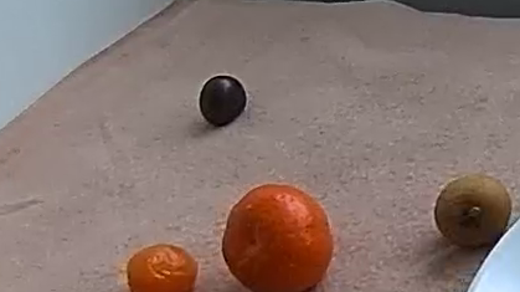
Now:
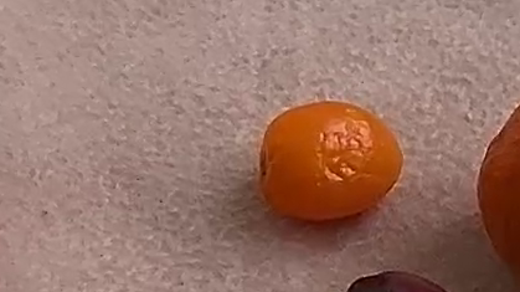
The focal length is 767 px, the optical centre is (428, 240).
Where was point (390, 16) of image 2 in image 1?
[186, 202]
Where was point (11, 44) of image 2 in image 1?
out of view
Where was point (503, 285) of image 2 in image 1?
out of view
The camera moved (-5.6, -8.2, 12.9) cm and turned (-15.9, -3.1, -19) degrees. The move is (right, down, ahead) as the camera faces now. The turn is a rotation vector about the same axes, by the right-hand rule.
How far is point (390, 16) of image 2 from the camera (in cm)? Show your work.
Match in image 1: (186, 202)
Lens distortion: too large to triangulate
Depth by eye ≈ 18.9 cm
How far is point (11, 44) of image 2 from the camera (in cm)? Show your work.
Match in image 1: out of view, so can't triangulate
Depth by eye ≈ 19.2 cm
